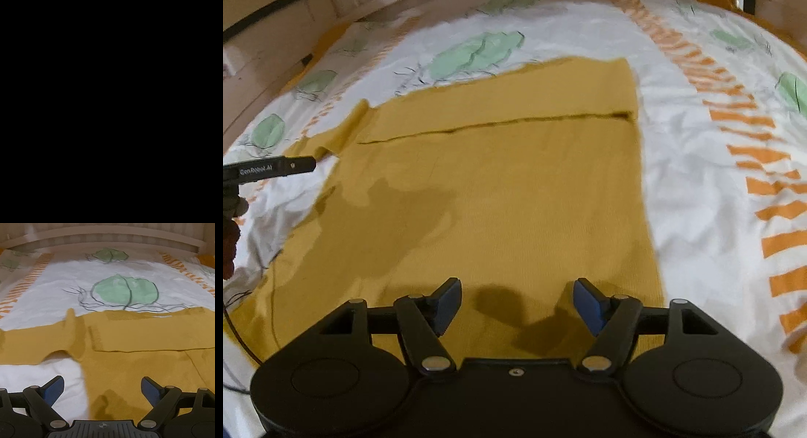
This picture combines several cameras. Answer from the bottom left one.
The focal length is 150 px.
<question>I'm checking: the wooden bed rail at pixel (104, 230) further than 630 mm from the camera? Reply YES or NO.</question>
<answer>YES</answer>
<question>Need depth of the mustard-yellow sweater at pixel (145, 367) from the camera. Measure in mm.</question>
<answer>245 mm</answer>
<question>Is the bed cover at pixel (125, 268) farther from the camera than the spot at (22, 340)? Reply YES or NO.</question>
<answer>YES</answer>
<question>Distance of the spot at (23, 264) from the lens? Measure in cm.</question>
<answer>78.0 cm</answer>
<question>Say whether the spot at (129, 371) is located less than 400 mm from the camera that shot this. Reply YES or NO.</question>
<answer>YES</answer>
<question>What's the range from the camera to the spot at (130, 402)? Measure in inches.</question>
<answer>7.6 in</answer>
